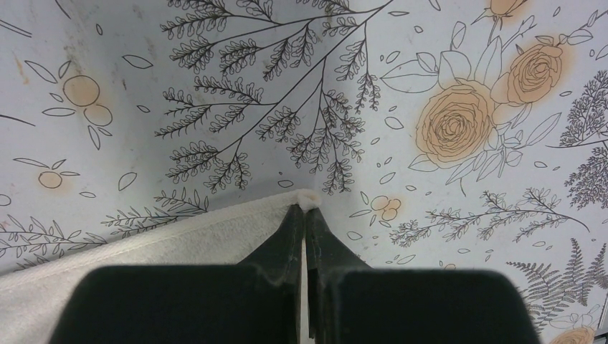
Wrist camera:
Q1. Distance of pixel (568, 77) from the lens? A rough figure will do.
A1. 0.14 m

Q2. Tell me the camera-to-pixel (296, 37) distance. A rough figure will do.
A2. 0.12 m

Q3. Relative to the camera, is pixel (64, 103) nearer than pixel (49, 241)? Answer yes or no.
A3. yes

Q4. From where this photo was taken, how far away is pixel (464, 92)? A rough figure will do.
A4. 0.14 m

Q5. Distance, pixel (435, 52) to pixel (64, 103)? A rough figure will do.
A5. 0.15 m

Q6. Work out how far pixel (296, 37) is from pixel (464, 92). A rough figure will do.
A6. 0.08 m

